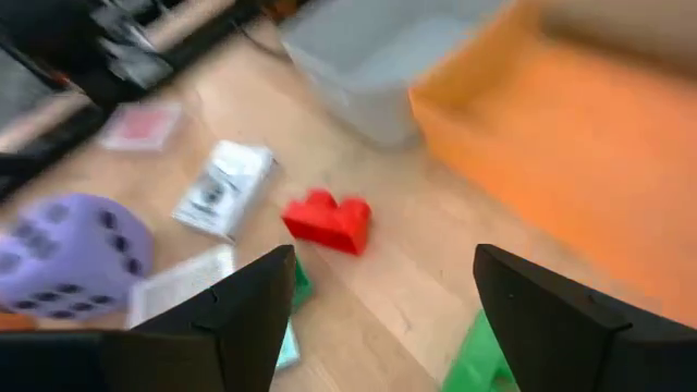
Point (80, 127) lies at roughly 45.3 centimetres from the camera.
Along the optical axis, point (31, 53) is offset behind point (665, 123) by 12.3 centimetres.
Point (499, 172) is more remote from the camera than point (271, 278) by 18.2 centimetres.
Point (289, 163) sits 34.4 centimetres from the camera.
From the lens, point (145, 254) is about 31.3 centimetres away.
